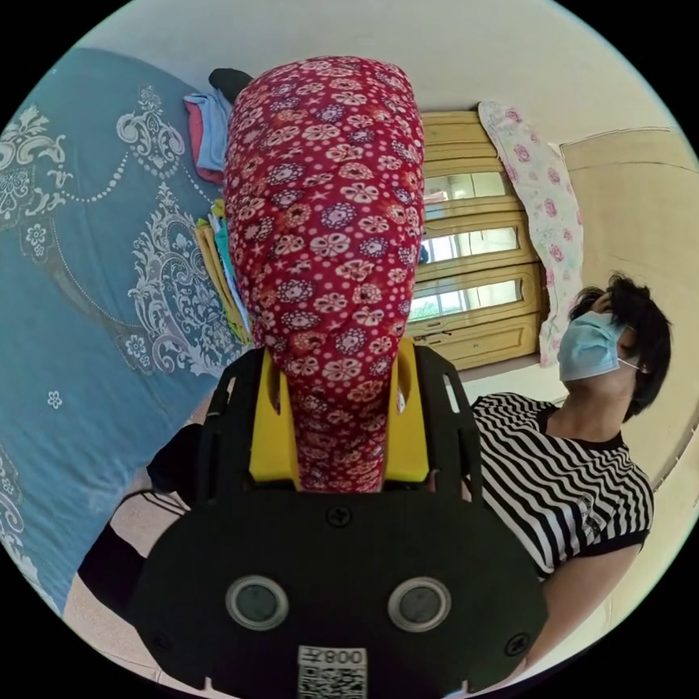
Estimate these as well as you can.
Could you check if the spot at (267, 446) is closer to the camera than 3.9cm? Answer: no
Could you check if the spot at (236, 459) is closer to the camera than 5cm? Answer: no
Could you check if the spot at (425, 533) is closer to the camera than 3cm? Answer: no
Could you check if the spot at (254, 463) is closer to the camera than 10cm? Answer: yes
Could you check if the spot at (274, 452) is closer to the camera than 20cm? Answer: yes
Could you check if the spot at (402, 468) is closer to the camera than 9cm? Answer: yes
